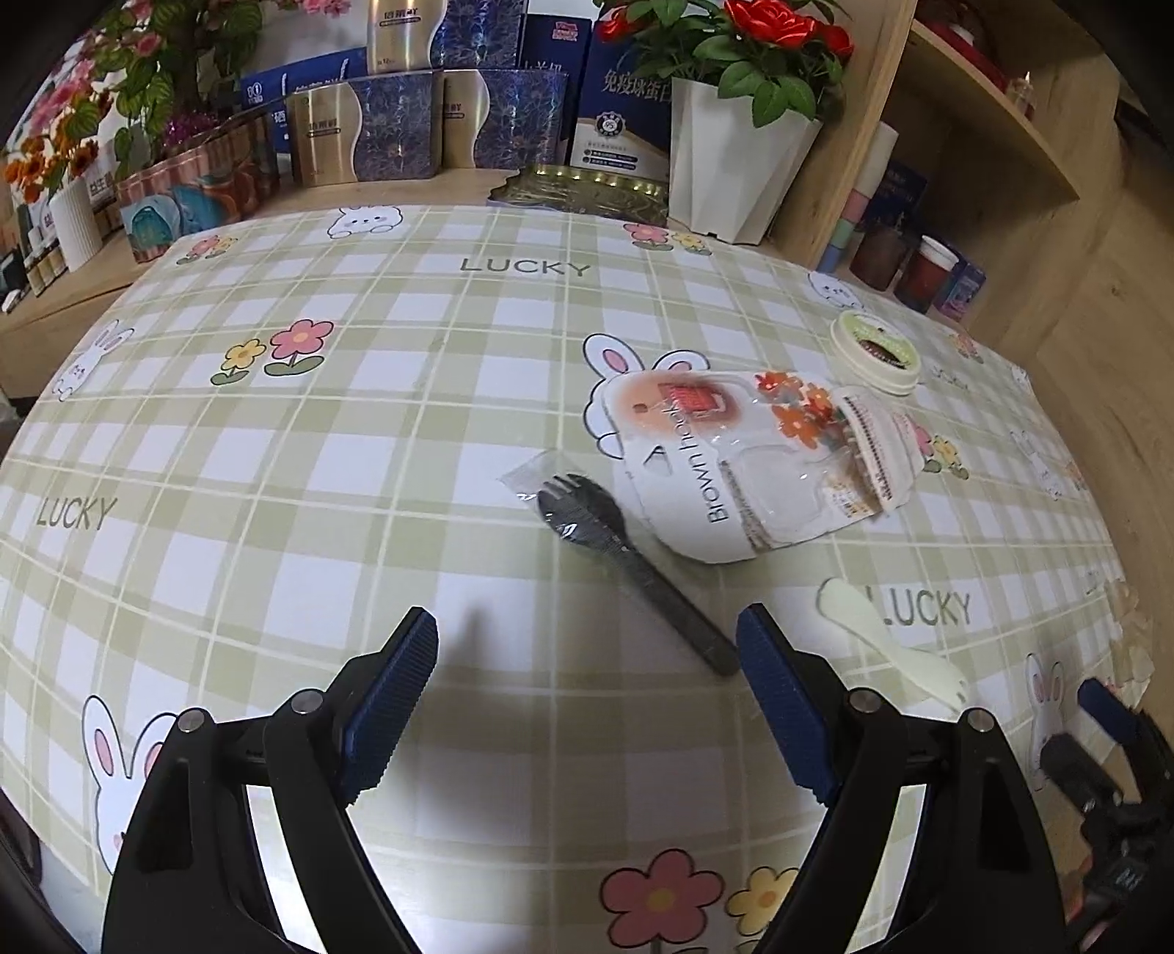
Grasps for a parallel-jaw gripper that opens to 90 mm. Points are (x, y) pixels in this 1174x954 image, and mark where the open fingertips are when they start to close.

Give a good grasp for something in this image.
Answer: [[807, 411], [910, 513]]

